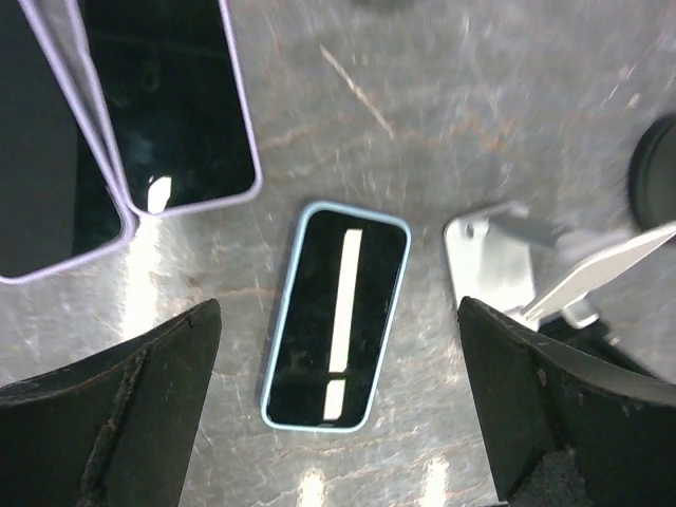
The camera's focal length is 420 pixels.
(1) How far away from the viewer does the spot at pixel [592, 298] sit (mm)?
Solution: Approximately 346 millimetres.
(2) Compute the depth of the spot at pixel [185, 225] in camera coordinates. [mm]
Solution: Approximately 244 millimetres.
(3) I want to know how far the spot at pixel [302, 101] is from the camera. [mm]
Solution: Approximately 251 millimetres.
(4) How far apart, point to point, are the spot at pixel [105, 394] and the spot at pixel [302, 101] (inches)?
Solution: Approximately 8.4 inches.
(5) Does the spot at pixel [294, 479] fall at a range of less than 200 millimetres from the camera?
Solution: Nope.
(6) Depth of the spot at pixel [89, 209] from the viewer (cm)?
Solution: Approximately 21.7 centimetres.
